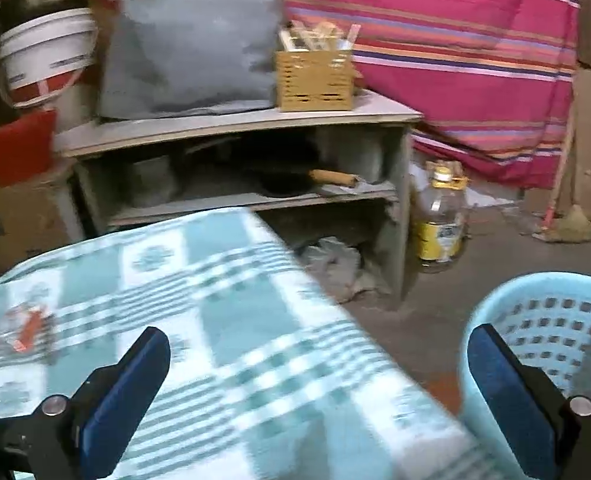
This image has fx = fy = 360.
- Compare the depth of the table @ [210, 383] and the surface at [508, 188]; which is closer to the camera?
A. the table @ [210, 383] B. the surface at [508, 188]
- A
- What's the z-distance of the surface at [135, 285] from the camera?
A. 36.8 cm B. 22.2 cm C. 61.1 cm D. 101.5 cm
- A
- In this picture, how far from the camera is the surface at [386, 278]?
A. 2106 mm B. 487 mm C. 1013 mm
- C
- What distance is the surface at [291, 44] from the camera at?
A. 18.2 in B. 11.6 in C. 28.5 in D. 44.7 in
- C
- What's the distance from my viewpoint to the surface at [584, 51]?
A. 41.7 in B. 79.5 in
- A
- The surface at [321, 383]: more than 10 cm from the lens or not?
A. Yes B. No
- A
